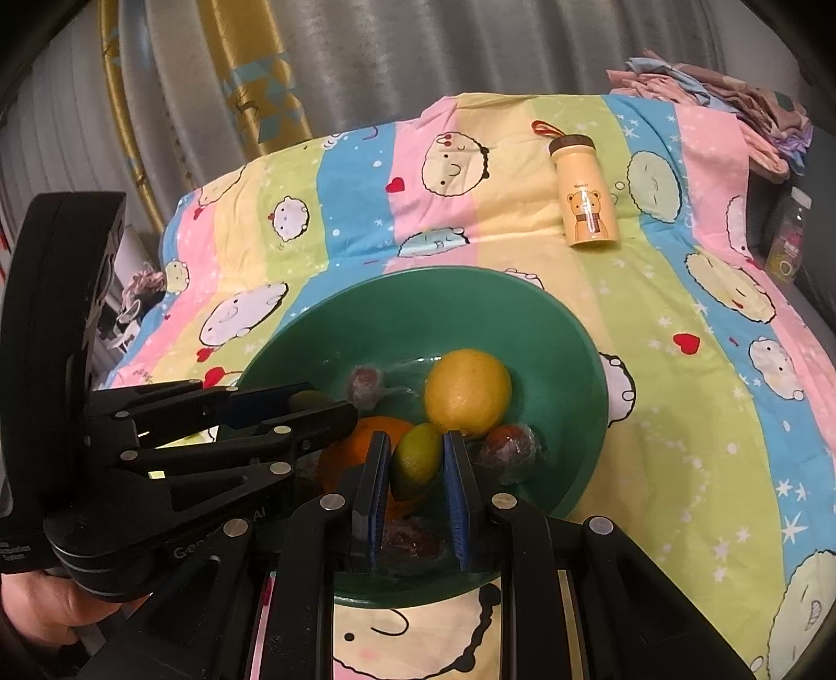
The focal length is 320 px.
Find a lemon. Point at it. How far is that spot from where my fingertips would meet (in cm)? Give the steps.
Where the fingertips would meet: at (418, 446), depth ≈ 12.9 cm
Lemon: at (468, 386), depth ≈ 17.8 cm
Ahead = object depth - fingertip depth = 17.8 - 12.9 = 4.9 cm
Right of the fingertips ≈ 2.9 cm
Down from the fingertips ≈ -2.0 cm
Straight-line distance = √(ahead² + right² + down²) = √(4.9² + 2.9² + (-2.0)²) = 6.0 cm
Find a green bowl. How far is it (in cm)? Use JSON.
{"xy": [398, 322], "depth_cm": 23.9}
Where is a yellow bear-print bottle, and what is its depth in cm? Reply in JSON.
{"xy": [588, 211], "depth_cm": 29.9}
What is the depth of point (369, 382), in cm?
23.3
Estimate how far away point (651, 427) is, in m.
0.169
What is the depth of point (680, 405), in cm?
17.1
